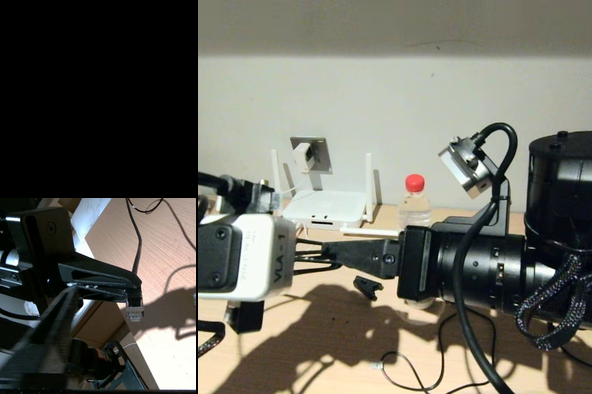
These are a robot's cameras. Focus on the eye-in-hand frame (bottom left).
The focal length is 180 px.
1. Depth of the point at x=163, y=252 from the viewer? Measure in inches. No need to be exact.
Estimated at 17 inches.
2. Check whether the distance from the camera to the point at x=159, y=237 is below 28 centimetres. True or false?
False
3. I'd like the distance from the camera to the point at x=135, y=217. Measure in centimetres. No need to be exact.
Somewhere near 60 centimetres.
